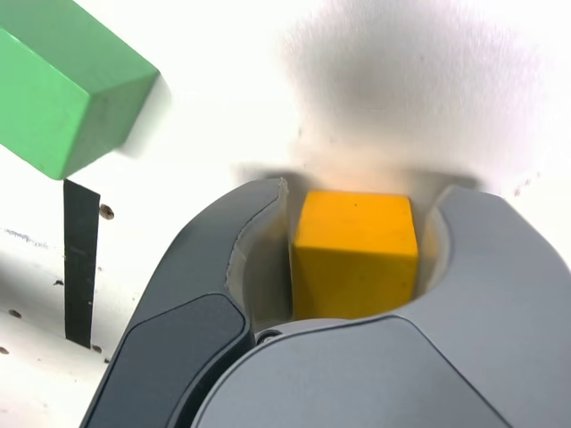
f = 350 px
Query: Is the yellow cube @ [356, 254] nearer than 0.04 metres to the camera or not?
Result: no
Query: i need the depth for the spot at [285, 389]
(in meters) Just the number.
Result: 0.053
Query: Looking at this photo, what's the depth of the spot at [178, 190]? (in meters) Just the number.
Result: 0.162
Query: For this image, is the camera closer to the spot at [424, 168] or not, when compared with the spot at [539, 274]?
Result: no
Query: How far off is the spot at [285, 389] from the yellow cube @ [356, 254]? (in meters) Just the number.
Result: 0.064
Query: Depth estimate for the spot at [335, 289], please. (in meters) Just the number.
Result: 0.118
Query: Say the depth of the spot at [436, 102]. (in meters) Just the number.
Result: 0.118
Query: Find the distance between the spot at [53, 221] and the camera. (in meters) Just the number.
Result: 0.191
